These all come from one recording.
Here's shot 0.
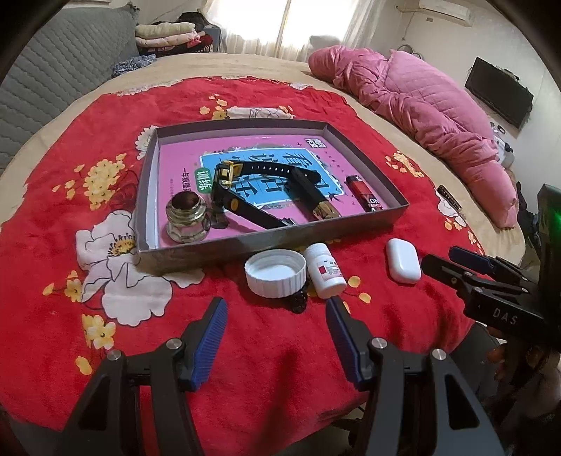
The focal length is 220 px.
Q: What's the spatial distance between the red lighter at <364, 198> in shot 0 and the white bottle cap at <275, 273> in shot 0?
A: 16.7 cm
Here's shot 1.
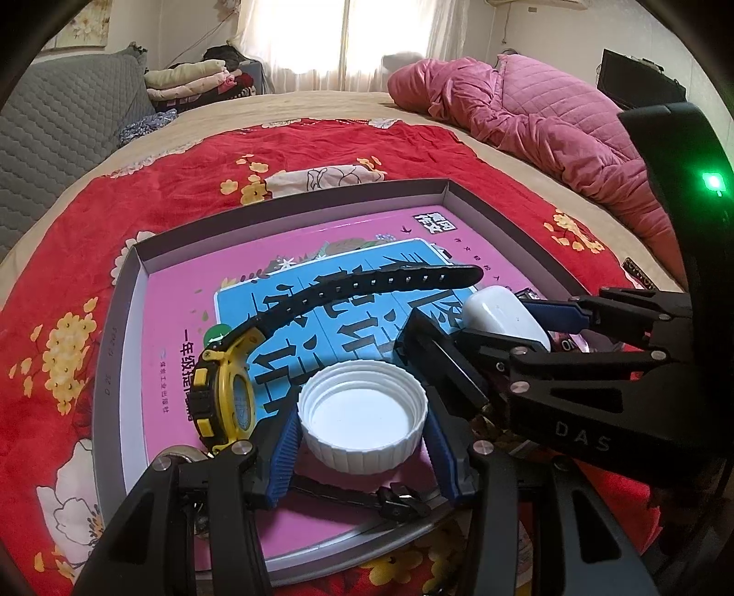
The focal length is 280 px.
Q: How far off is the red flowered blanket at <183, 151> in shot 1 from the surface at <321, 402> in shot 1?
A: 53.9 cm
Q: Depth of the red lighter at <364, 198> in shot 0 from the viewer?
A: 25.5 cm
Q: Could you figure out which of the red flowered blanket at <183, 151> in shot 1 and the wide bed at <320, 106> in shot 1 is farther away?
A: the wide bed
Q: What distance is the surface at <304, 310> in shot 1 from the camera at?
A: 11.3 cm
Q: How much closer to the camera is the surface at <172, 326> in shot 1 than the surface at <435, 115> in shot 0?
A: 37.0 cm
